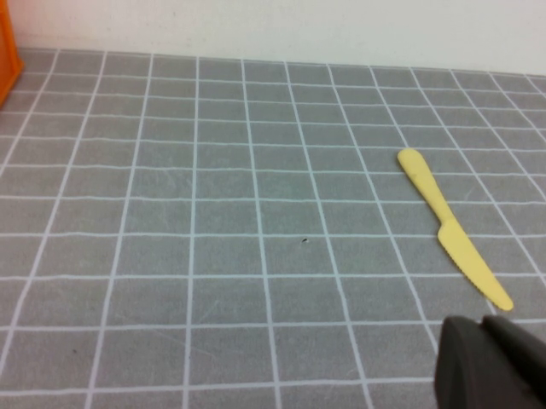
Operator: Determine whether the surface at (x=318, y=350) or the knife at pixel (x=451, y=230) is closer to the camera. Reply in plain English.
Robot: The surface at (x=318, y=350) is nearer.
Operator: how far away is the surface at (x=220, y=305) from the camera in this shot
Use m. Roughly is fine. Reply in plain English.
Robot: Close to 0.34m.
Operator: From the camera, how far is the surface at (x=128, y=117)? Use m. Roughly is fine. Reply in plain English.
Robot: About 0.49m.
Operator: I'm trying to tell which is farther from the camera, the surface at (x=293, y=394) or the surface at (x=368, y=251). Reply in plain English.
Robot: Probably the surface at (x=368, y=251).
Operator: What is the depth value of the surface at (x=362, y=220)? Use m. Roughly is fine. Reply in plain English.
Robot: I'd estimate 0.42m.
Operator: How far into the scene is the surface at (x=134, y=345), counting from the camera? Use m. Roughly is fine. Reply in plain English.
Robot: That's 0.31m.
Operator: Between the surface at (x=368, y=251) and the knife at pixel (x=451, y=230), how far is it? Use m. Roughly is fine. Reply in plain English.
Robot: I get 0.08m.
